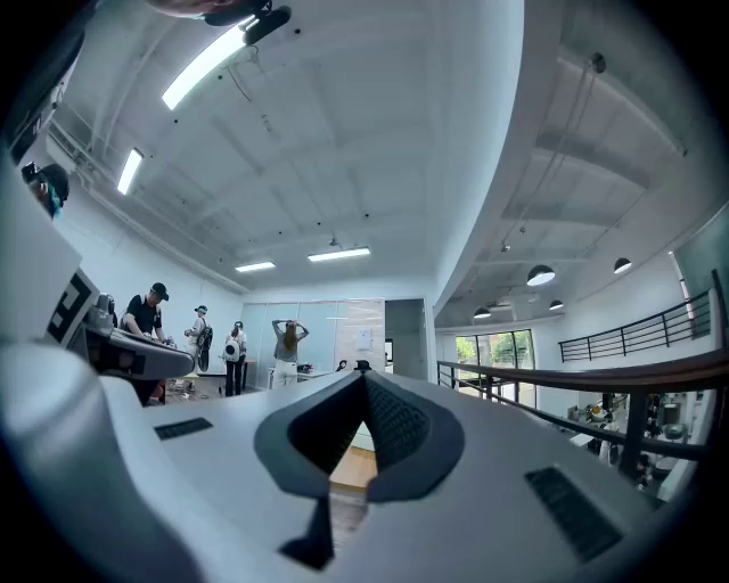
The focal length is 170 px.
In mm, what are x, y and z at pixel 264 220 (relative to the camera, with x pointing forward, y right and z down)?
(3443, -2261, -1553)

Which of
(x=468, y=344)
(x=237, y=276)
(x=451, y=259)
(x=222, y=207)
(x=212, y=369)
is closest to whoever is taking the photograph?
(x=451, y=259)

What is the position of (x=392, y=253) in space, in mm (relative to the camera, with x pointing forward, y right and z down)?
(4202, 707, -877)

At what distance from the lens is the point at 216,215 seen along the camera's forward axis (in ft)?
10.437

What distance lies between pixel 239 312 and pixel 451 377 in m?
5.869

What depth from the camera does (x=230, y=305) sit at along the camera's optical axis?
449.4cm

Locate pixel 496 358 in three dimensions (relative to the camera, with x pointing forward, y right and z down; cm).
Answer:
(551.8, 520.8, 275.9)

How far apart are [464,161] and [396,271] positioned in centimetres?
288.4

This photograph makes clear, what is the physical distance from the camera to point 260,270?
5.022 metres

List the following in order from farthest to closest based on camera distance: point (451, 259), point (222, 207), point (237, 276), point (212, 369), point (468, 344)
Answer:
point (468, 344), point (237, 276), point (212, 369), point (222, 207), point (451, 259)

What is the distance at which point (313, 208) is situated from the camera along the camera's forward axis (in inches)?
125.50

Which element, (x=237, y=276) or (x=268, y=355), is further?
(x=237, y=276)

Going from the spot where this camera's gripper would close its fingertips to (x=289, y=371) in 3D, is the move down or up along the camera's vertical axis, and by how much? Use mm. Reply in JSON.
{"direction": "down", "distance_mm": 1173}

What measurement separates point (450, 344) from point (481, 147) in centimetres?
635.8

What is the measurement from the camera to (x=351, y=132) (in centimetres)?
189.0

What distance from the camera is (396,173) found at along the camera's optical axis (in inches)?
96.45

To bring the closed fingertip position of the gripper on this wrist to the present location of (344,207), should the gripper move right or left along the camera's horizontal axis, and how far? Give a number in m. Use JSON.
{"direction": "left", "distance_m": 0.373}

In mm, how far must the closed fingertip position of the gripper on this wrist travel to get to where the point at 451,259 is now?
2338

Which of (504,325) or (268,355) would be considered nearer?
(268,355)

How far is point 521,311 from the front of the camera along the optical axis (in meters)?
4.225

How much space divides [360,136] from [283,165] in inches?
53.06

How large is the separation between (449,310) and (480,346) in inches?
79.55

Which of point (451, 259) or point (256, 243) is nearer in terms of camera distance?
point (451, 259)

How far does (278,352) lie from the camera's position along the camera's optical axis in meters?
2.365

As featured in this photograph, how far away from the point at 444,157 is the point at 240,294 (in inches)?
243.89

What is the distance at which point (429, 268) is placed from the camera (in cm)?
379.2

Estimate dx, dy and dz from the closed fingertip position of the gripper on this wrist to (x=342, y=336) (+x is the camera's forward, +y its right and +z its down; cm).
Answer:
(367.1, -48.7, 103.7)
